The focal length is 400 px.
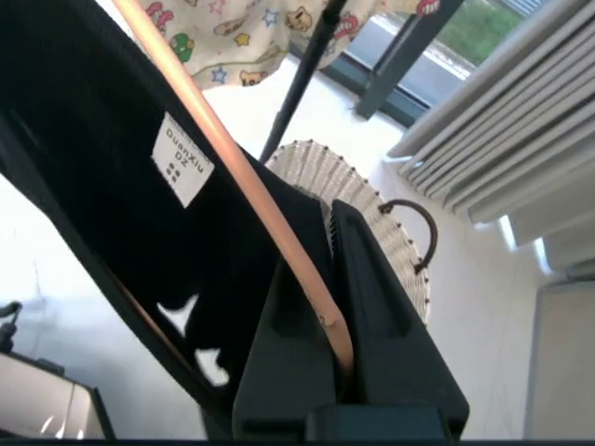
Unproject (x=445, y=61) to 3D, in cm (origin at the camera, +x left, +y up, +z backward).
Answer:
(-47.1, 51.6, -128.1)

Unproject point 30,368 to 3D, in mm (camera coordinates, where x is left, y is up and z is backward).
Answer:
(468, -255, -685)

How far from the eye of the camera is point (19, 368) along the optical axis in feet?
2.227

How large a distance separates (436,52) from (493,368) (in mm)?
1004

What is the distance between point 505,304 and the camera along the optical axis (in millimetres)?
1341

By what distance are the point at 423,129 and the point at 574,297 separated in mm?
735

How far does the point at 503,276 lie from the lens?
137.9 centimetres

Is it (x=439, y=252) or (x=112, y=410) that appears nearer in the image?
(x=112, y=410)

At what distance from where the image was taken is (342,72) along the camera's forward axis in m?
1.416

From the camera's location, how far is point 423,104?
1465 mm

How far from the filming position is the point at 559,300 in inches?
52.42

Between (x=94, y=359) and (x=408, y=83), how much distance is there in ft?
4.216

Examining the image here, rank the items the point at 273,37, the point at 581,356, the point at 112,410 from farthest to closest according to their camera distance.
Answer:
the point at 581,356 > the point at 112,410 > the point at 273,37

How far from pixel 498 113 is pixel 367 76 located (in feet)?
1.727

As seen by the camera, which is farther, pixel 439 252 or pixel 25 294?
pixel 439 252

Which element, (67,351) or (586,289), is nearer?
(67,351)

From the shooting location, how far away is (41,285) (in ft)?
3.120

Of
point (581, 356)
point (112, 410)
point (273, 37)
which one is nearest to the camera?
point (273, 37)

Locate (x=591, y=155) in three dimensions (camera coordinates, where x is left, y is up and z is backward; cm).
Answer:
(-75.1, 17.3, -102.7)

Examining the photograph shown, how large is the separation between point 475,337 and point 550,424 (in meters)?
0.301

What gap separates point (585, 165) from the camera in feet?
3.585

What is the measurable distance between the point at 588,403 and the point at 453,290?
45.3 centimetres

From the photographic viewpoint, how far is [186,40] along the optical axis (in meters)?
0.542
